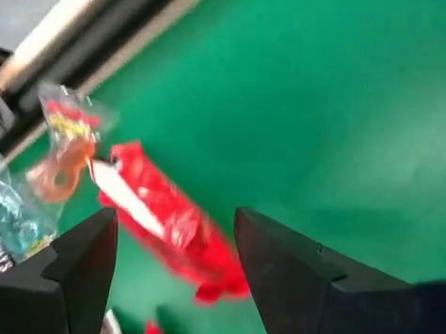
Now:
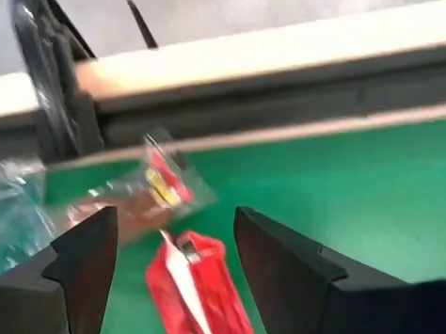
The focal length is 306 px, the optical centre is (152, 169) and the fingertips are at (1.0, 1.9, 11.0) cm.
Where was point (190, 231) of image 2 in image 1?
[114, 146]
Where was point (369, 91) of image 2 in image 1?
out of view
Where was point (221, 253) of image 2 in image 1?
[140, 149]
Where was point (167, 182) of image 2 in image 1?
[73, 119]
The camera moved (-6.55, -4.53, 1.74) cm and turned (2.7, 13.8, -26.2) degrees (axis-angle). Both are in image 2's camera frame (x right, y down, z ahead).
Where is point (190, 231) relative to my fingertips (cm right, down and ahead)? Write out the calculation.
Same point in image 1: (114, 146)
Lens distortion: small
With the camera's turn undone = (114, 146) rotated by (-2.7, -13.8, 26.2) degrees = (50, 127)
Disparity in x = 50 - 190 = -140 px
Pixels from centre = 50 - 152 = -102 px
Depth = (focal length * move right - pixels from centre * move ahead) / disparity = (306 * (-6.55) - (-102) * 1.74) / (-140) = (-2004.3 - (-177.48)) / (-140) = -1826.82 / (-140) = 13.0 cm
Right of the camera = (x - centre x) * depth / focal length = (190 - 152) * 13.0 / 306 = 1.6 cm
Down from the camera = (y - centre y) * depth / focal length = (231 - 169) * 13.0 / 306 = 2.6 cm
Offset = (right, down, depth) - fingertips = (1.6, 2.6, 13.0) - (1.0, 1.9, 11.0) = (0.6, 0.7, 2.0) cm
Between the fingers? no
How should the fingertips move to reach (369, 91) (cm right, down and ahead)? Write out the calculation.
Same point in image 1: out of view, so can't triangulate
Estimated depth ≈ 11.6 cm
Right of the camera = (x - centre x) * depth / focal length = (369 - 152) * 11.6 / 306 = 8.2 cm
Down from the camera = (y - centre y) * depth / focal length = (91 - 169) * 11.6 / 306 = -3.0 cm
Offset = (right, down, depth) - fingertips = (8.2, -3.0, 11.6) - (1.0, 1.9, 11.0) = (7.2, -4.9, 0.6) cm
Between the fingers? no
